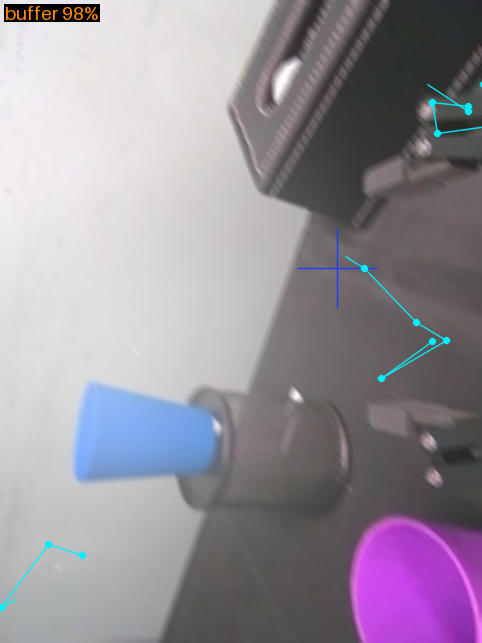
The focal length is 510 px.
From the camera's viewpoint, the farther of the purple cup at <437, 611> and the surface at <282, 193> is the surface at <282, 193>.
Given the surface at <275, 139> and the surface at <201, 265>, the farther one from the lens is the surface at <201, 265>.
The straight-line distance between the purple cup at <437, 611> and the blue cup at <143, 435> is 17.9 centimeters.
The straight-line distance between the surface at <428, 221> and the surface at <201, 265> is 43.7 centimeters.
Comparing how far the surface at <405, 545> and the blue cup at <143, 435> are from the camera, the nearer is the surface at <405, 545>.
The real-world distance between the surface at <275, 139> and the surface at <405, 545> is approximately 25.4 centimeters.
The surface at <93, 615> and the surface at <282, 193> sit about 89.0 centimeters from each other.
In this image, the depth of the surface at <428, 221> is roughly 33.7 centimeters.
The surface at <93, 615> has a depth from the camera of 90.3 centimeters.
